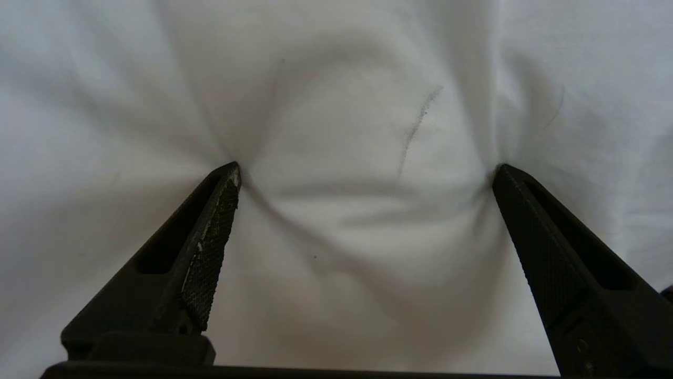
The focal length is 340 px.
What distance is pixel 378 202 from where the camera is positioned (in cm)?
13.2
